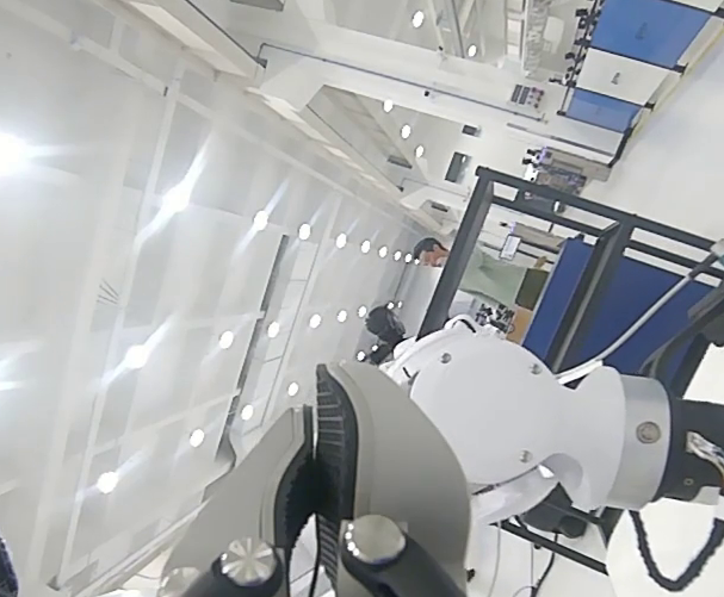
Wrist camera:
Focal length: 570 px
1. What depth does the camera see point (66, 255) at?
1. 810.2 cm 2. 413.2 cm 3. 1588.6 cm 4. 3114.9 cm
2
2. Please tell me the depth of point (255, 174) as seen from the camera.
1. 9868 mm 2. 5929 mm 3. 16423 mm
2
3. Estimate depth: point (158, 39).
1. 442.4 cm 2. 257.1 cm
1
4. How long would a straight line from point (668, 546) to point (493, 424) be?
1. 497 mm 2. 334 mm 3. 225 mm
1
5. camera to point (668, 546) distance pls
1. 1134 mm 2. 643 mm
2
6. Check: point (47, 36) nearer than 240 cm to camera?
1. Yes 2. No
2
